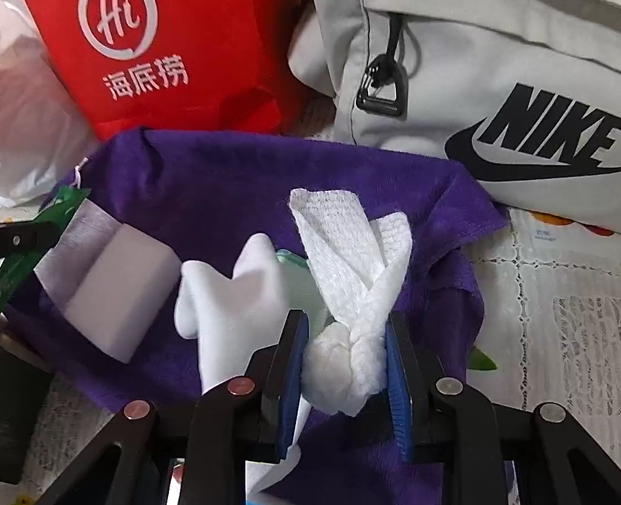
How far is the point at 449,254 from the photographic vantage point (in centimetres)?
16.9

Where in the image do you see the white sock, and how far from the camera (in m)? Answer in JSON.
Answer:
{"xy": [231, 300], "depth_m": 0.140}

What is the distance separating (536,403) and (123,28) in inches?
14.92

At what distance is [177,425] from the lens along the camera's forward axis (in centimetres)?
7.0

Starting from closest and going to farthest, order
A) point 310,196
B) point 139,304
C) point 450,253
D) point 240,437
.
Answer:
point 240,437 < point 310,196 < point 450,253 < point 139,304

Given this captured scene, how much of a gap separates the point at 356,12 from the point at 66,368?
281mm

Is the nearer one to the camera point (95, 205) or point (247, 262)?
point (247, 262)

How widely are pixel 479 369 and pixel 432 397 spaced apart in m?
0.114

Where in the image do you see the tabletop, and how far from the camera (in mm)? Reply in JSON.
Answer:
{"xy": [617, 328], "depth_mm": 152}

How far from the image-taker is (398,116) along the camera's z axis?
0.192 m

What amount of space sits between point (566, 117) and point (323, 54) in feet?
0.548

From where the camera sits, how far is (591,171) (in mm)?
157

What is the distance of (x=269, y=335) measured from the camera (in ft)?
0.463

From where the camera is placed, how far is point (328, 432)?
0.157 m

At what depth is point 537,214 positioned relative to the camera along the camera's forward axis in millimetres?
211

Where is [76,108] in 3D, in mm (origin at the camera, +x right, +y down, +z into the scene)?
(-271, -155, 301)

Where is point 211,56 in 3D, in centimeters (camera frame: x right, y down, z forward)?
(-7.8, -14.4, 22.1)

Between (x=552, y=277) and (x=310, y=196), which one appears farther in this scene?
(x=552, y=277)

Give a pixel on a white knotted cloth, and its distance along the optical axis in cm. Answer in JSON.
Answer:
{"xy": [349, 277], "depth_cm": 12.9}

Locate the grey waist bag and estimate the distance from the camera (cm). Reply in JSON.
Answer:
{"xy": [506, 65], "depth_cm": 14.3}

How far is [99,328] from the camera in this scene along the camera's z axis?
17.9 cm
